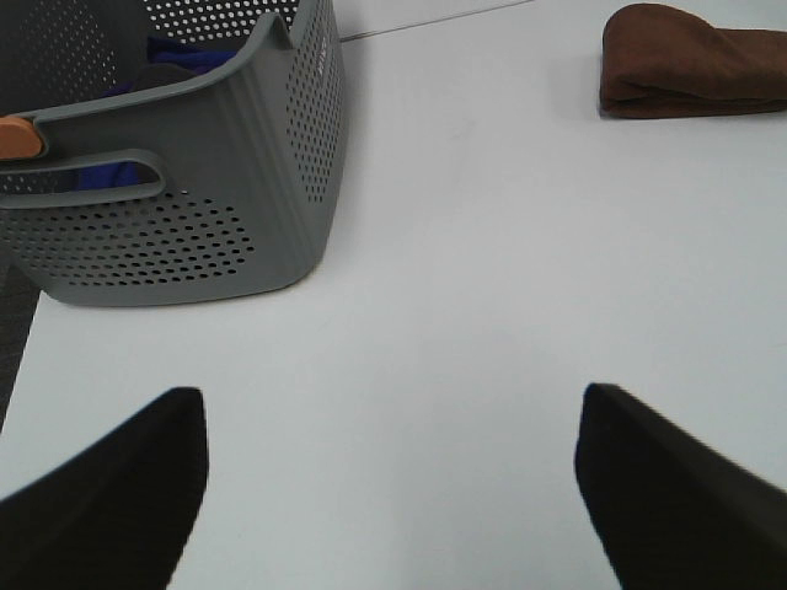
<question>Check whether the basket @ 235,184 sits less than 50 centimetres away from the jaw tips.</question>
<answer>yep</answer>
